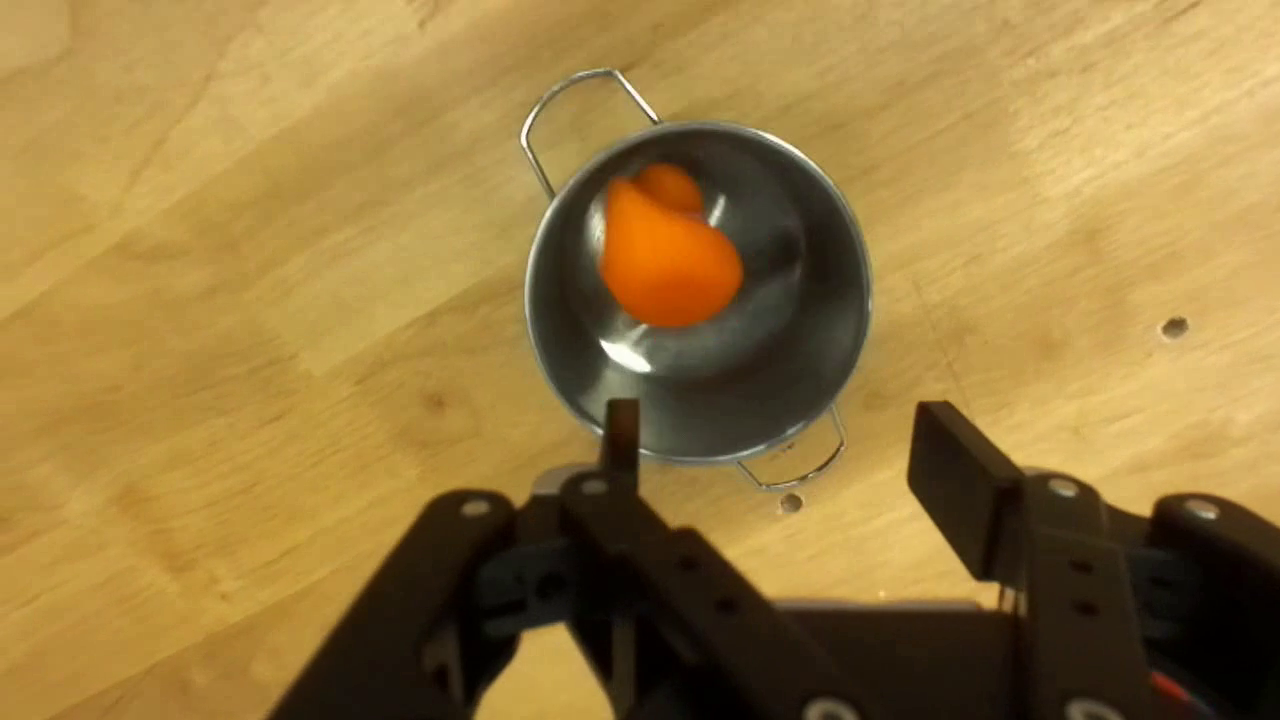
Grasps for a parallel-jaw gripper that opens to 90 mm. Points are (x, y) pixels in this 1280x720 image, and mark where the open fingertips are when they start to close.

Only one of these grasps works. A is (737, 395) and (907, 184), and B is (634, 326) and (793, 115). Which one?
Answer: B

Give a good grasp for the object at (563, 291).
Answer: [[651, 336], [781, 105]]

